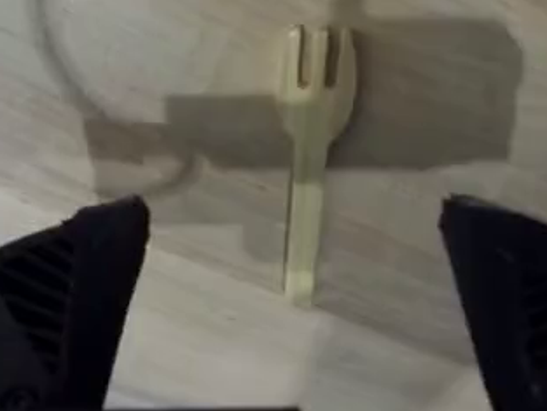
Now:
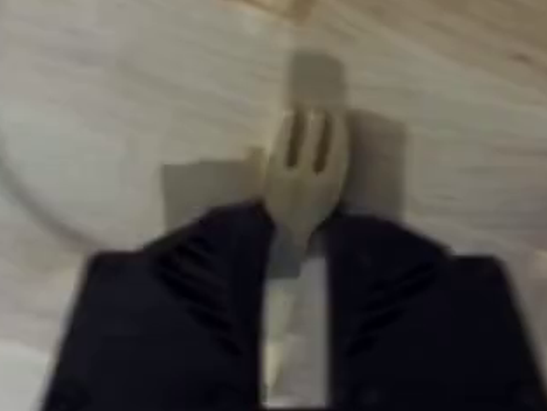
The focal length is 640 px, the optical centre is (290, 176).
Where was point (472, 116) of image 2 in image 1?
[527, 55]
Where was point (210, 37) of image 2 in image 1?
out of view
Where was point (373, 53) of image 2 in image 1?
out of view
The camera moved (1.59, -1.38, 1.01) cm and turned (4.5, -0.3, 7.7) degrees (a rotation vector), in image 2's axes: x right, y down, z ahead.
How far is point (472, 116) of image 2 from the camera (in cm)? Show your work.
In image 1: (527, 55)
Lens distortion: small
Without the rotation = (527, 55) rotated by (-4.5, 0.3, -7.7) degrees = (513, 76)
Disparity in x = 513 - 472 = 41 px
Pixels from centre = 513 - 290 = 223 px
Depth = (focal length · move right - pixels from centre · move ahead) / disparity = (640 · 1.59 - 223 · 1.01) / 41 = (1017.6 - 225.23) / 41 = 792.37 / 41 = 19.3 cm
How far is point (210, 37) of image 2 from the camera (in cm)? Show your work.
In image 1: out of view, so can't triangulate
Estimated depth ≈ 18.0 cm
